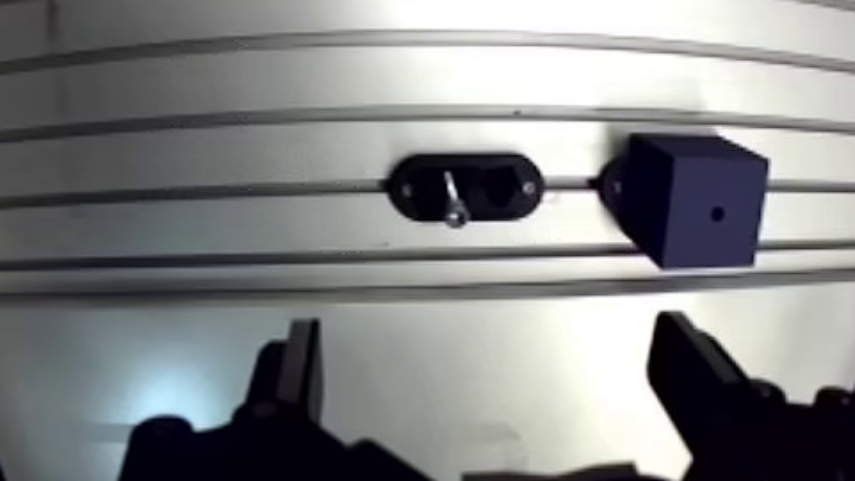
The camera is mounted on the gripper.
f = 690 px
End to end, the black oval holder spans about 10.9 cm.
The distance separating the dark blue cube @ (x=700, y=200) and the black oval holder @ (x=506, y=189) is roughly 12.8 cm.
Along the camera's viewing axis, the slotted table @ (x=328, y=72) is 43.1 cm out.
